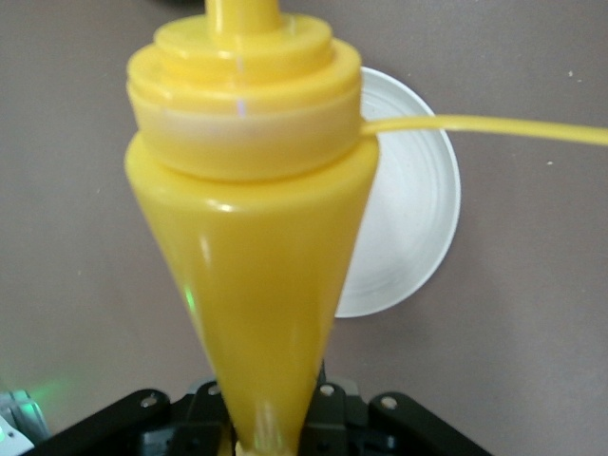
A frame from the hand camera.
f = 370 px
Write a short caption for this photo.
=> Yellow squeeze bottle held above a white plate
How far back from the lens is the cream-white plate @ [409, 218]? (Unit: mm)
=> I'd say 287 mm.
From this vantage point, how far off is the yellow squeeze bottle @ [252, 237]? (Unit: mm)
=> Estimated at 79 mm.
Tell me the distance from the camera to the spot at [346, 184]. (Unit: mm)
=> Maybe 129 mm.
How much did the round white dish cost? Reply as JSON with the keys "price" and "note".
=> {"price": null, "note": "The photo doesn't show what the dish cost, so I can't tell."}
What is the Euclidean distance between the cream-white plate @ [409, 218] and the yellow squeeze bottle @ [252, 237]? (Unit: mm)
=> Approximately 228 mm.
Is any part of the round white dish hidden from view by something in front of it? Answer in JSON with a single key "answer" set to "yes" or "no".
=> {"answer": "yes"}
